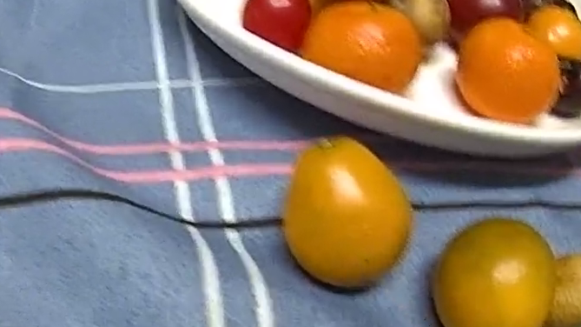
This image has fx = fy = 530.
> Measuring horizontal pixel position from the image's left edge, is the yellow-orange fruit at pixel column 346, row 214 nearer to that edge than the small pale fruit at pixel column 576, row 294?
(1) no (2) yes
2
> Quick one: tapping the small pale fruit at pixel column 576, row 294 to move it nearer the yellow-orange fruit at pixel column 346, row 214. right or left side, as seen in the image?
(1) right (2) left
1
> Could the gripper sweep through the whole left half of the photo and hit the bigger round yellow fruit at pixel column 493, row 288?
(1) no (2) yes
1
